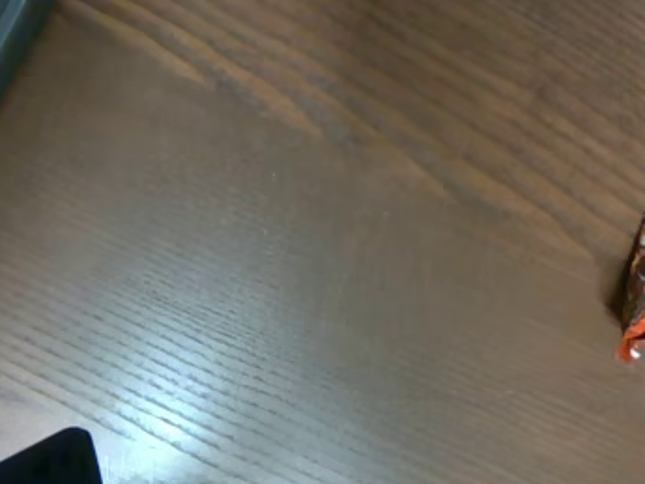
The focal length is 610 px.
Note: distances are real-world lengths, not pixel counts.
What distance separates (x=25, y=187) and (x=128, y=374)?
0.106m

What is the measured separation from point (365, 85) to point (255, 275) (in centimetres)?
11.3

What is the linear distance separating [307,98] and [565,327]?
18.6 centimetres

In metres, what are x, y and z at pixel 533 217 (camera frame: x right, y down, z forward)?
(0.114, -0.013, 0.318)

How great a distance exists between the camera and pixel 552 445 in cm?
32.7

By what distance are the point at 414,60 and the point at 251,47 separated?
82mm

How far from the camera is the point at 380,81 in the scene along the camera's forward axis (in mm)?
312

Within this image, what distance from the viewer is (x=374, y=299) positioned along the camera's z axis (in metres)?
0.320

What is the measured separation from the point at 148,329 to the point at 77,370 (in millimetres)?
41

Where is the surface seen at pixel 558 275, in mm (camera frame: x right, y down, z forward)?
(129, 18, 320)

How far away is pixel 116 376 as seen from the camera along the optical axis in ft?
1.056

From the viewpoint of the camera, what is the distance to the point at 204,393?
32.3cm

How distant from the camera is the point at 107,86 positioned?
31.1 centimetres

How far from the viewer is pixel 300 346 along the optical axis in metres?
0.322

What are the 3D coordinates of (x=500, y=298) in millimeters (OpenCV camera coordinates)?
(96, 30, 321)

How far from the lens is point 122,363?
321mm

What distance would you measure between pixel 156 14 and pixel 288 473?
0.804ft

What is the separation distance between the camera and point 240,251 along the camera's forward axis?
31.8 centimetres
